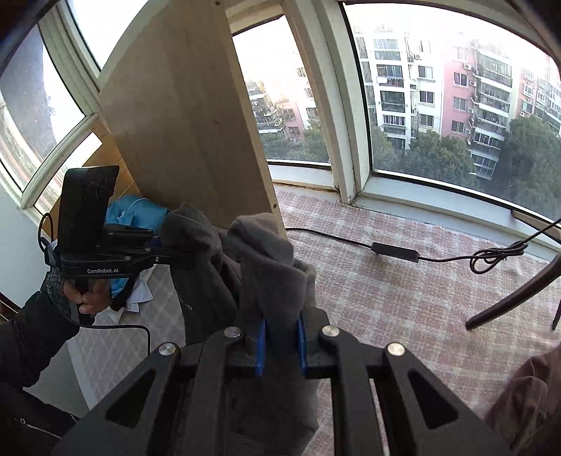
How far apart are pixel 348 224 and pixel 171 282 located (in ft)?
1.135

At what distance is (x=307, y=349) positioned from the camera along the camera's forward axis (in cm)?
7.3

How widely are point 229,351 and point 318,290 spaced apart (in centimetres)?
23.0

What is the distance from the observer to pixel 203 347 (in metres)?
0.068

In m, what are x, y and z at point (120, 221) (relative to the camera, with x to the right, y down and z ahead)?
(-0.388, -0.030, 0.414)

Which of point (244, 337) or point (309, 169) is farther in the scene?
point (309, 169)

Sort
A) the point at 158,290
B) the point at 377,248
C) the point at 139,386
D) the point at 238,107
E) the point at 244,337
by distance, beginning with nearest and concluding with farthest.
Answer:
the point at 139,386 → the point at 244,337 → the point at 238,107 → the point at 377,248 → the point at 158,290

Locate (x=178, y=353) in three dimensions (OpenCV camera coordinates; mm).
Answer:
(-38, 44, 63)

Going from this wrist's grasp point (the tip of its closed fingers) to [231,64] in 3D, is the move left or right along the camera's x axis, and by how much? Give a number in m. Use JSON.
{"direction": "left", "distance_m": 0.057}

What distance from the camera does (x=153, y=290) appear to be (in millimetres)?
386

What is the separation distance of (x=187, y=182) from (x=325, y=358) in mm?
399

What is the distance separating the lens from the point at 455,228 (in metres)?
0.259

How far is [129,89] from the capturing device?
25.9 cm

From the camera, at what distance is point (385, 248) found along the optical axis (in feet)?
0.901

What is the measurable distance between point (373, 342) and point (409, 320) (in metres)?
0.053

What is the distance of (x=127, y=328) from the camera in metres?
0.346

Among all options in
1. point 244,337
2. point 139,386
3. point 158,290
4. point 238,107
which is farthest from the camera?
point 158,290

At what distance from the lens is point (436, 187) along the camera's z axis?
0.990 ft

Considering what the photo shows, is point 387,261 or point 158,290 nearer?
point 387,261

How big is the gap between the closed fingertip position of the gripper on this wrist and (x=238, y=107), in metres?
0.213

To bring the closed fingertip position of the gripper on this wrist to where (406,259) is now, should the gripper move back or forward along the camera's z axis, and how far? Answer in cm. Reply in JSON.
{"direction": "forward", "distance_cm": 12.4}

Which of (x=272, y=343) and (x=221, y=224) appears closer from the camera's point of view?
(x=272, y=343)

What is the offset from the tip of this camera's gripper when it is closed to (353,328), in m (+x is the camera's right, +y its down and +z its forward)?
(0.088, 0.081, 0.111)

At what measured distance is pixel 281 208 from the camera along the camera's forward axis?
15.87 inches

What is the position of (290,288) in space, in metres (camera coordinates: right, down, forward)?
(0.004, 0.024, 0.094)

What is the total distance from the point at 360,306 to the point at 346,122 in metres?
0.258

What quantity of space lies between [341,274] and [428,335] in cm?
15.0
